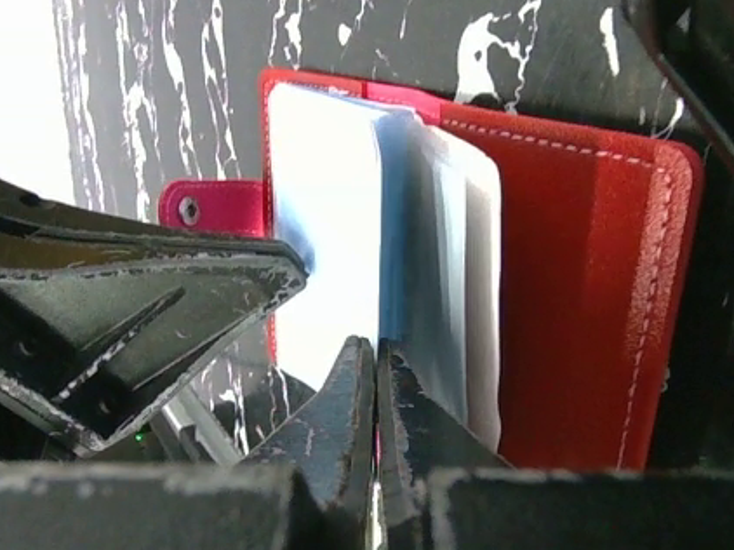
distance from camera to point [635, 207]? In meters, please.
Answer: Roughly 0.110 m from the viewpoint.
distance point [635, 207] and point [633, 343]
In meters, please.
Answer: ~0.023 m
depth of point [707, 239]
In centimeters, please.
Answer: It's 10.6 cm away.
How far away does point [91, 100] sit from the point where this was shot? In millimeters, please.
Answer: 490 mm or so.
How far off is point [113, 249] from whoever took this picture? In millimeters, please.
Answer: Somewhere near 193 mm.
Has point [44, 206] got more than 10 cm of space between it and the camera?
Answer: yes
